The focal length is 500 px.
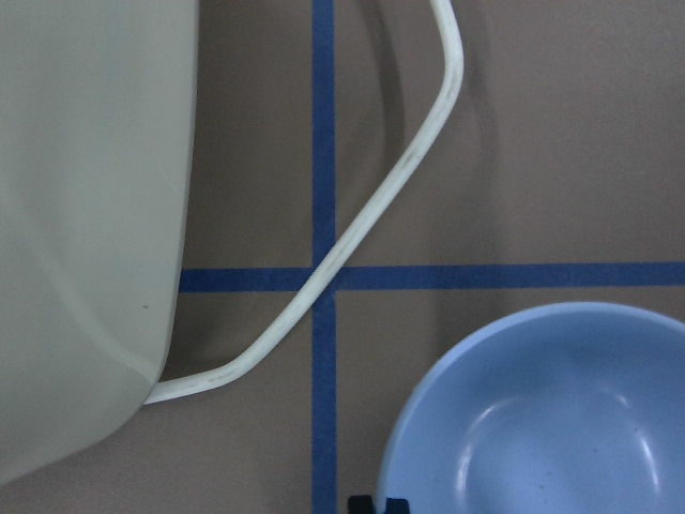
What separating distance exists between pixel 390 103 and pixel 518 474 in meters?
0.164

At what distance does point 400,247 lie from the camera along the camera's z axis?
0.213 meters

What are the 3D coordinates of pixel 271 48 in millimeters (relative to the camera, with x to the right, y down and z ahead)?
(-33, -96, 228)

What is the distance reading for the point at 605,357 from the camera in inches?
7.23

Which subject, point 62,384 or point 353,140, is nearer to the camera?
point 62,384

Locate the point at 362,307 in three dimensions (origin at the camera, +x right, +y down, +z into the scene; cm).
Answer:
(0.8, 2.1, 21.0)

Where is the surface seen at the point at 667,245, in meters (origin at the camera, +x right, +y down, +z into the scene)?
(0.138, -0.006, 0.210)

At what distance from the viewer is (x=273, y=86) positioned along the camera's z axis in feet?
0.739

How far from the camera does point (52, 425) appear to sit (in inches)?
5.11

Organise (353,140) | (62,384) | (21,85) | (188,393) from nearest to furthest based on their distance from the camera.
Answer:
(21,85) < (62,384) < (188,393) < (353,140)

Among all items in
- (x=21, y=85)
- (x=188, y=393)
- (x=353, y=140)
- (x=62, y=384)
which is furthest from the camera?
(x=353, y=140)

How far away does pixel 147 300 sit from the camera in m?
0.164

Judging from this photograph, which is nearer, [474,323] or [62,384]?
[62,384]

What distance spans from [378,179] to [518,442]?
122 millimetres

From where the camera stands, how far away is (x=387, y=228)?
215 millimetres

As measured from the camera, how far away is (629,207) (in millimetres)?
212

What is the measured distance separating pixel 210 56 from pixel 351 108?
7.0 centimetres

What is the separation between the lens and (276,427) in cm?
20.5

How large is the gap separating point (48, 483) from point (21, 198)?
0.159 m

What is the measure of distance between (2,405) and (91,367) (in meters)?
0.033

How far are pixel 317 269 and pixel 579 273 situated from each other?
4.35 inches

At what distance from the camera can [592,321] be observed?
0.176 metres

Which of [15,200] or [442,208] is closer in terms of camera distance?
[15,200]
